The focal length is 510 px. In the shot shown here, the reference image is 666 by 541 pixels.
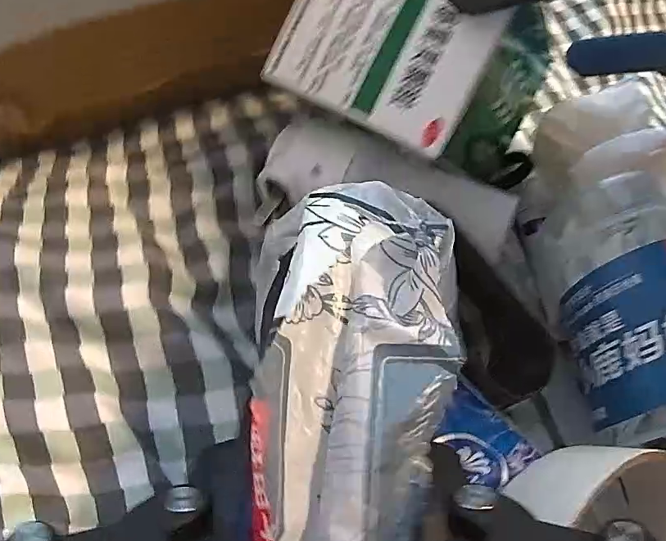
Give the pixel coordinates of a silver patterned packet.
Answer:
[360, 371]

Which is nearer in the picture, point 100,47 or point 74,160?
point 100,47

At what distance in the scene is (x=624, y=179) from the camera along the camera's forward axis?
0.524 ft

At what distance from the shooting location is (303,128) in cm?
19.2

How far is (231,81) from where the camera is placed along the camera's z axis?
241 millimetres

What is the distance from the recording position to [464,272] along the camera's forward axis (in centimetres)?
15.1

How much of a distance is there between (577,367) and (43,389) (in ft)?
0.559

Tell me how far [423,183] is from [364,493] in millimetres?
129

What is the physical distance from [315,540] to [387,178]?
13.6cm

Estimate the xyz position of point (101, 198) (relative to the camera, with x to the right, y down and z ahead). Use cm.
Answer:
(-9.2, -2.9, 18.6)

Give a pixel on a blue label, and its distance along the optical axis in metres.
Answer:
[647,305], 0.133 metres

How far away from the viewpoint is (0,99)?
176mm

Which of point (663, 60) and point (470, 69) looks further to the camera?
point (663, 60)

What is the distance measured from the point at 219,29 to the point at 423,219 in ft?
0.525

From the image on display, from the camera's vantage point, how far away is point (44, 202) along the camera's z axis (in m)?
0.175

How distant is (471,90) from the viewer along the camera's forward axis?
0.141m

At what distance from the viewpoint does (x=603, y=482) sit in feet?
0.336

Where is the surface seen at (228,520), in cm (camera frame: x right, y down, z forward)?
(-1.8, 4.3, 7.8)

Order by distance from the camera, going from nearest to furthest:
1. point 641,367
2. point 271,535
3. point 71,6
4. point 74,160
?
point 271,535
point 641,367
point 71,6
point 74,160
